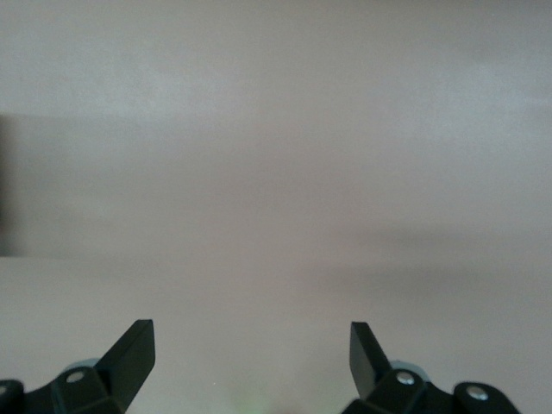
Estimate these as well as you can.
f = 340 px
camera to the point at <386, 124> distance pls
Report lengths in m. Answer in JSON.
Answer:
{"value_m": 0.558}
Camera-to-point at <228, 220> range (m)? Answer in JSON.
Answer:
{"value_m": 0.592}
Not the pixel distance, the real one: how far is the point at <504, 182> from the point at <157, 257> (m)? Answer in JSON.
Answer:
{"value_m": 0.629}
Is the point at <87, 219> at less than 0.3 m from the camera? Answer in JSON.
Answer:
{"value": false}
Would you say the point at <216, 53> sits under 1 m away from the camera? Answer in JSON.
Answer:
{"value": true}
So how far away from us is the point at <504, 182> in this picture (m)? Answer in JSON.
Answer:
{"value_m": 0.573}
How far off is the point at <157, 257> from whoever took this picture (m)? Answer in JSON.
Answer:
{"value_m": 0.607}
What's the distance from my viewpoint to the point at <116, 147> (m)? Answer in JSON.
Answer:
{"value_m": 0.570}
